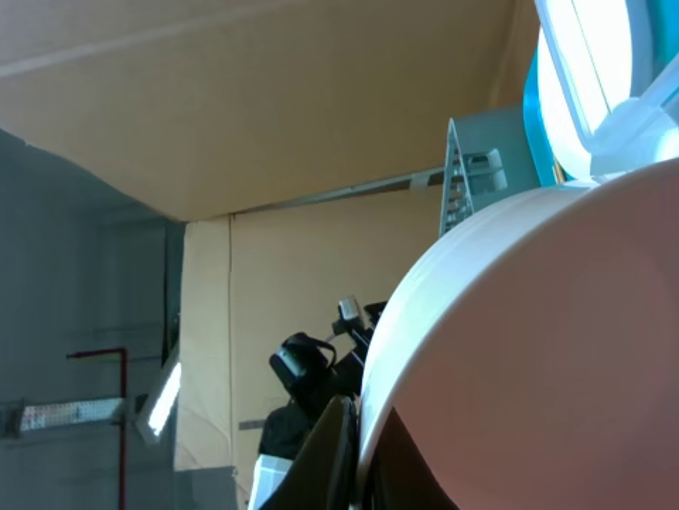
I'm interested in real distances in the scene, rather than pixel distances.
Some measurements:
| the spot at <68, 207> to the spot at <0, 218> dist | 0.35 meters. |
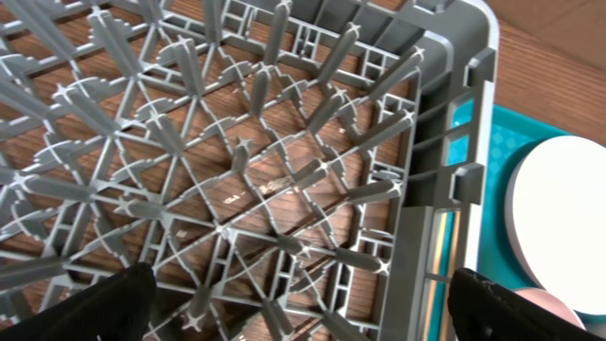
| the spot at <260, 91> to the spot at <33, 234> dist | 0.19 meters. |
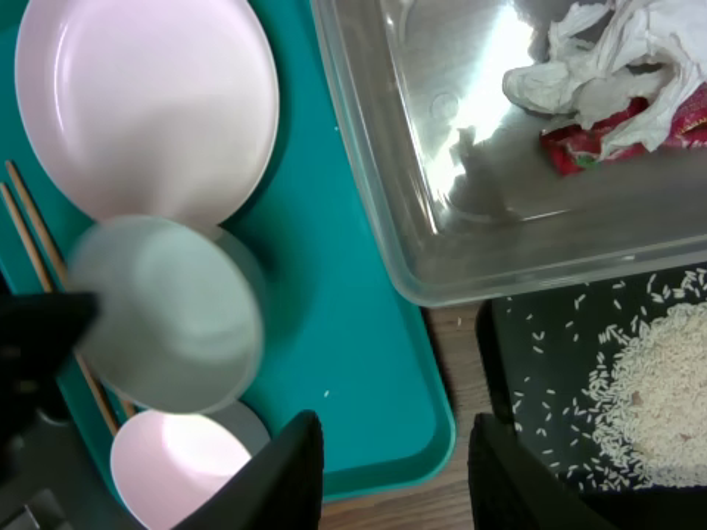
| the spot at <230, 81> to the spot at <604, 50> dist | 0.22 meters. |
